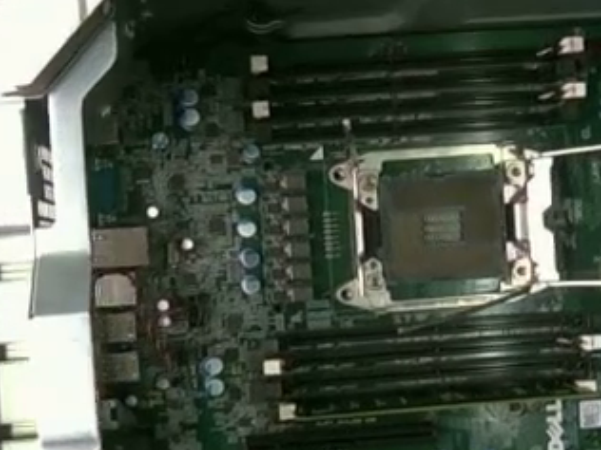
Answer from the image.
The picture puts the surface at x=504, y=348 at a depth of 36.8 cm.
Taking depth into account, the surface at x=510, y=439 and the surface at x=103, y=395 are 19.6 cm apart.
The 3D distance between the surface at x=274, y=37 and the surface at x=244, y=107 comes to 3.5 cm.
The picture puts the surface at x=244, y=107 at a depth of 35.0 cm.
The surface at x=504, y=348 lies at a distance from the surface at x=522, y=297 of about 2.6 cm.
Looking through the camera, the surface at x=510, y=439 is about 37.0 cm away.
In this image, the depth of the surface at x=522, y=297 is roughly 37.1 cm.
